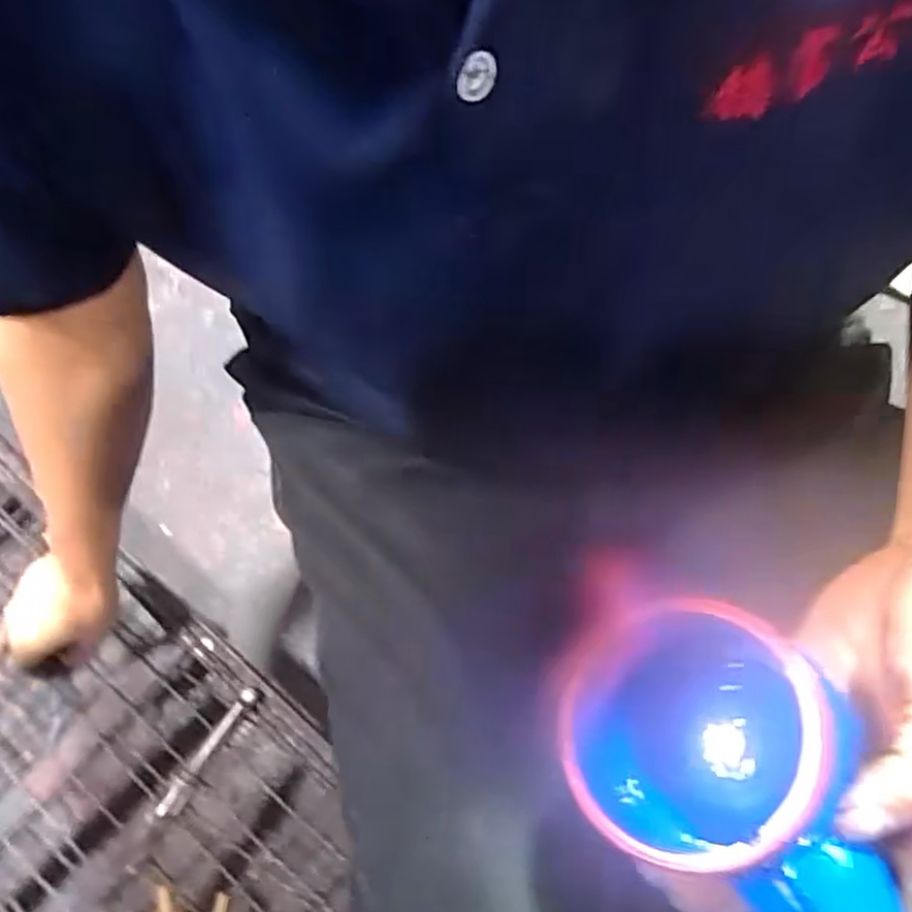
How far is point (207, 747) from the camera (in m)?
0.61
